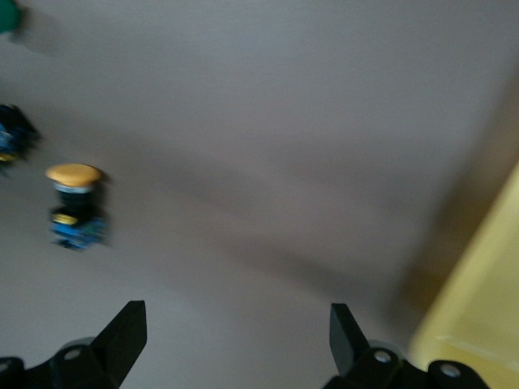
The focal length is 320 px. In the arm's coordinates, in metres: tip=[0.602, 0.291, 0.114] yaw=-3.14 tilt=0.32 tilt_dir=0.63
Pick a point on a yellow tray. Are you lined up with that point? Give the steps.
Yellow tray: at (469, 327)
Going straight down, the gripper lands at: (282, 226)
Gap right in the image ≈ 0.158 m
Gap up in the image ≈ -0.074 m
Image right, in the arm's axes = (cos(yaw), sin(yaw)) = (cos(-3.14), sin(-3.14)) = (-1.000, -0.002)
Image up, in the arm's axes = (-sin(yaw), cos(yaw)) = (0.002, -1.000)
Move = gap right × image right + gap up × image up = 0.158 × (-1.000, -0.002) + (-0.074) × (0.002, -1.000) = (-0.158, 0.074) m
Target = tip + move = (0.602, 0.291) + (-0.158, 0.074) = (0.444, 0.365) m
Length of the move = √((-0.158)² + 0.074²) = 0.174 m
Lined up (within 0.02 m)? 0.174 ≥ 0.02, so no
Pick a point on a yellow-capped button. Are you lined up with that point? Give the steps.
Yellow-capped button: at (70, 174)
Going straight down, the gripper lands at: (282, 226)
Gap right in the image ≈ -0.187 m
Gap up in the image ≈ 0.042 m
Image right, in the arm's axes = (cos(yaw), sin(yaw)) = (cos(-3.14), sin(-3.14)) = (-1.000, -0.002)
Image up, in the arm's axes = (-sin(yaw), cos(yaw)) = (0.002, -1.000)
Move = gap right × image right + gap up × image up = -0.187 × (-1.000, -0.002) + 0.042 × (0.002, -1.000) = (0.187, -0.042) m
Target = tip + move = (0.602, 0.291) + (0.187, -0.042) = (0.789, 0.249) m
Length of the move = √(0.187² + (-0.042)²) = 0.192 m
Lined up (within 0.02 m)? 0.192 ≥ 0.02, so no
